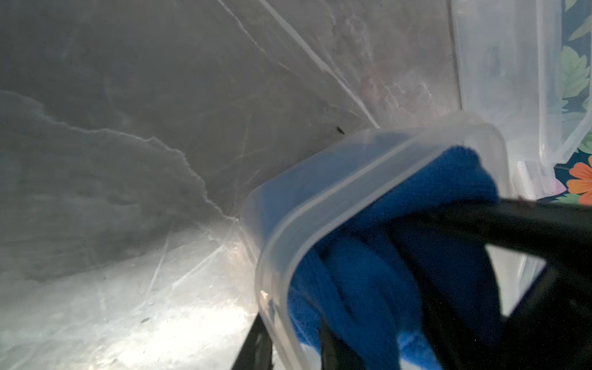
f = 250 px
### Work out how far point (234, 46) is from the camera's viewpoint. Measure in millimeters. Format: JSON
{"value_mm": 124}

### How far is it from point (175, 106) over to point (23, 66), in millimeters? Format: JSON
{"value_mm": 49}

### Point (23, 66) and point (375, 53): which is further from the camera? Format: JSON
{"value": "point (375, 53)"}

### depth of point (348, 359)
Measure in millimeters. Format: JSON
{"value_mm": 67}

### I want to know how far point (146, 306) is from the camera. Measure in millimeters. Format: JSON
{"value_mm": 117}

### How far does point (175, 106) lie from the point of view of this shot, in millimeters? Format: JSON
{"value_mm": 114}

### How far is point (35, 322) from me, looking through this camera, in millimeters? Format: JSON
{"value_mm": 98}

